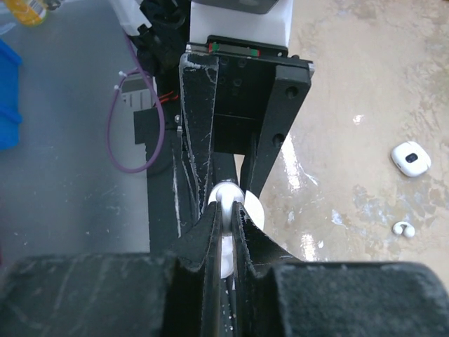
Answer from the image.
Tell me if the white charging case near (410,158) would slide into a 4 inches opening without touching the sides. Answer yes or no. Yes.
